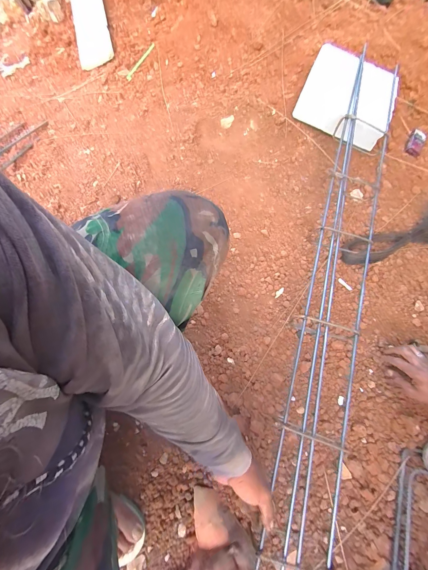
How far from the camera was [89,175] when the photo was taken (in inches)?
36.59

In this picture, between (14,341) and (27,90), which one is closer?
(14,341)

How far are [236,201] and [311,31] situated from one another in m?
0.84

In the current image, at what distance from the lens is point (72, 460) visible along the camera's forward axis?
7.27 inches

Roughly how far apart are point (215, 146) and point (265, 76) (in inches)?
15.01

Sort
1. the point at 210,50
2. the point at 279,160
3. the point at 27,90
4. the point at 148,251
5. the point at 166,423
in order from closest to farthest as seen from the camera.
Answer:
1. the point at 148,251
2. the point at 166,423
3. the point at 279,160
4. the point at 210,50
5. the point at 27,90

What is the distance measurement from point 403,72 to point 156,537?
1.61 metres

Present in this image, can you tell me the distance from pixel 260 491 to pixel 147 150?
1053 mm

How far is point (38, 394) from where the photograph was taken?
0.16 m

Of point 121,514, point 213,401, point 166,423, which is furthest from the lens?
point 121,514

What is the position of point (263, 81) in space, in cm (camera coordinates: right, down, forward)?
(19.8, -81.1, 97.2)

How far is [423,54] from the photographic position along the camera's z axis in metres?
0.91

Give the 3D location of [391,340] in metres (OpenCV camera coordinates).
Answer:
(0.506, 0.157, 0.716)

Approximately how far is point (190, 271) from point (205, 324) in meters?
0.41

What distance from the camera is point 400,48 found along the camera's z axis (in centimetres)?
91.5

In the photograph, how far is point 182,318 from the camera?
1.104 ft

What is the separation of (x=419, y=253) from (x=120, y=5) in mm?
1949

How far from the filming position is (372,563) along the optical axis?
0.55m

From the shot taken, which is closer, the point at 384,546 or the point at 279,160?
the point at 384,546

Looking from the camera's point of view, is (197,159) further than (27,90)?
No

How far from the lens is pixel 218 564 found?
1.212ft

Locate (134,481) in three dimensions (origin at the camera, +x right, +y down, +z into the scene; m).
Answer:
(-0.180, 0.446, 0.592)

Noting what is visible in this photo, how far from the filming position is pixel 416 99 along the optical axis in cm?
90.0
